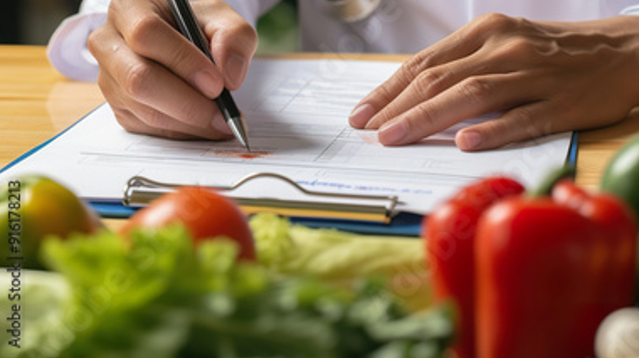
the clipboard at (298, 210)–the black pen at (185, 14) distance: 0.21 meters
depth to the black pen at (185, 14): 0.93 meters
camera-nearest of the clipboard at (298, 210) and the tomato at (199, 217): the tomato
